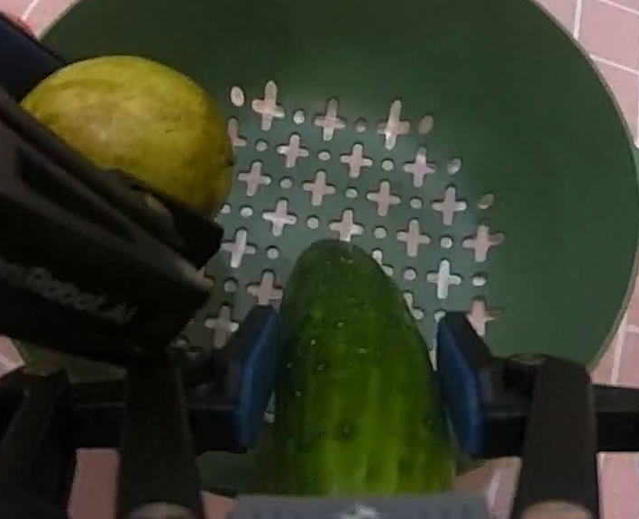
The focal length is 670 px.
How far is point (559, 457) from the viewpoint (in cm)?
7.1

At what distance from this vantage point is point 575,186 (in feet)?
0.702

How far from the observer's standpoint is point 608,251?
187 millimetres

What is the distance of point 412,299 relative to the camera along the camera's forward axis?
0.846ft

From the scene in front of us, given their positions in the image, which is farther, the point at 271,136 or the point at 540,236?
the point at 271,136

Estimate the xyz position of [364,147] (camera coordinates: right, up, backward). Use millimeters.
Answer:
(19, 47, -282)

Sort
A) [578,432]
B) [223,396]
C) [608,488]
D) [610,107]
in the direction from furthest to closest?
[608,488] > [610,107] > [223,396] > [578,432]

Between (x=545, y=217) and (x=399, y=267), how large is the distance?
0.061 m

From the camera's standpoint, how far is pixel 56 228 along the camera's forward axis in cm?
8.0

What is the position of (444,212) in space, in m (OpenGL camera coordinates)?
(0.051, 0.019, -0.271)

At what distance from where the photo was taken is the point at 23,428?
7.6cm

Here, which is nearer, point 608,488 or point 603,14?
point 608,488

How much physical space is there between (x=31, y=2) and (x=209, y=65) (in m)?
0.131

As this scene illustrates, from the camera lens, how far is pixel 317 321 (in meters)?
0.138

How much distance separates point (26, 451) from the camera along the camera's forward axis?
7.1cm

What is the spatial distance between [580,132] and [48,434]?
0.191m

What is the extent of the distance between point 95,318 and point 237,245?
6.69 inches
